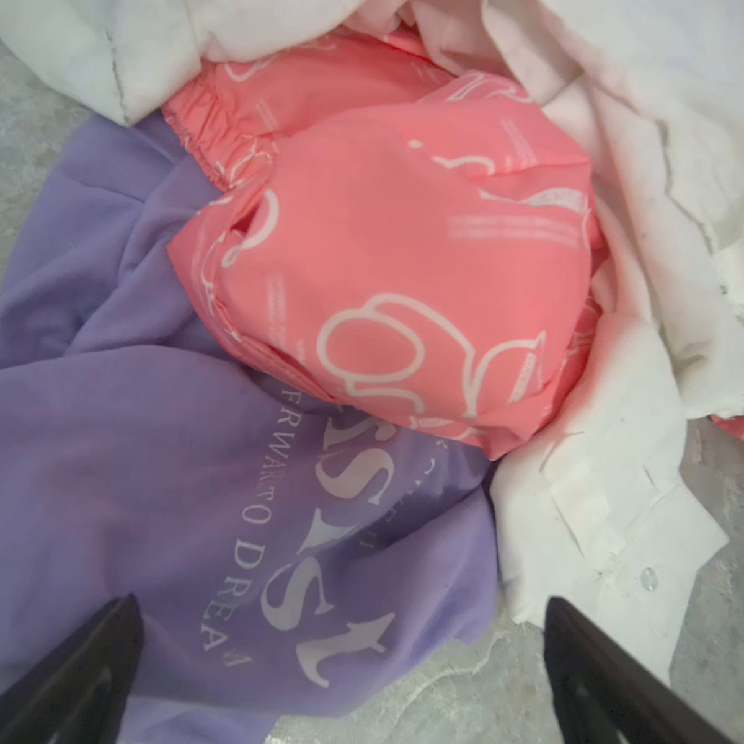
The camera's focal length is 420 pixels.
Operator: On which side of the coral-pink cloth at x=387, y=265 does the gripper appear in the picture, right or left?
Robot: left
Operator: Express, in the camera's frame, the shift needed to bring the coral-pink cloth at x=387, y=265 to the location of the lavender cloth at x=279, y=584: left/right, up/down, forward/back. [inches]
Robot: 1.3 inches left, 3.7 inches down, 1.7 inches forward
